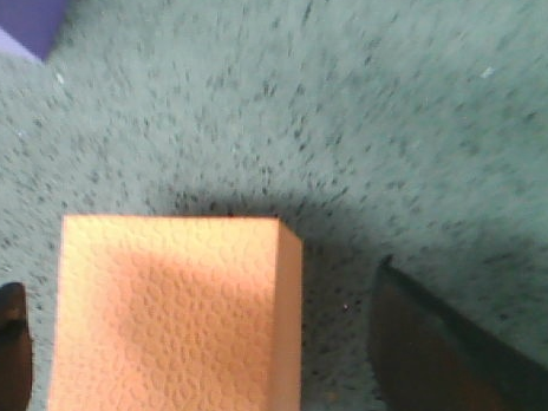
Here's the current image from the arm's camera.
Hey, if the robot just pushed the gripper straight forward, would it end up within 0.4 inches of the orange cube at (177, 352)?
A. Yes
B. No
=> B. No
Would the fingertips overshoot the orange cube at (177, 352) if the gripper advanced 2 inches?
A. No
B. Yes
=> B. Yes
